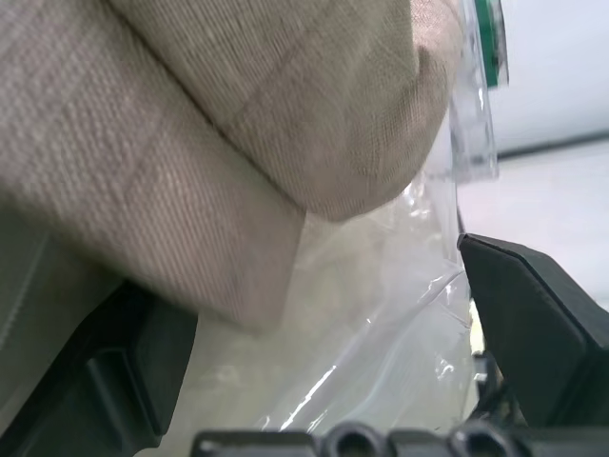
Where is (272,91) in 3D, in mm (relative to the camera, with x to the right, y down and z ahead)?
(-5, -23, 61)

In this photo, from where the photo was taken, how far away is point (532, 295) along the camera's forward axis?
73mm

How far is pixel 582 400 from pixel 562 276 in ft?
0.07

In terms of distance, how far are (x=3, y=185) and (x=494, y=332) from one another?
9.9 cm

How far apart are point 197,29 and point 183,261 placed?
36 mm

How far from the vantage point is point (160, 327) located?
0.228ft

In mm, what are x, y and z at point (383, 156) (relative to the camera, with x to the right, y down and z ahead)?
(18, -17, 86)

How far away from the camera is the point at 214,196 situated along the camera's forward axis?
6.1 cm

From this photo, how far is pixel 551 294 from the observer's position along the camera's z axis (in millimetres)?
70

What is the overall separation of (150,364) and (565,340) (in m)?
0.07

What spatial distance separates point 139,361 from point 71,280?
0.02 metres

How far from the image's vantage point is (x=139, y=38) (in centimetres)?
5.5

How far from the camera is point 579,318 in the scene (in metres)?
0.06

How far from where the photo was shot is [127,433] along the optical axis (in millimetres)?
68

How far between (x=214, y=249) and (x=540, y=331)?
0.207 ft

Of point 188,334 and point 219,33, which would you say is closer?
point 219,33

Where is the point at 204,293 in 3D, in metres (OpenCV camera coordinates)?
(-0.018, 0.011, 0.067)

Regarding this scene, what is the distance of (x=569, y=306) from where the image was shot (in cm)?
6.6

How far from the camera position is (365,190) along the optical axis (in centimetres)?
8.8

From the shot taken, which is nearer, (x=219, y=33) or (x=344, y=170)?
(x=219, y=33)
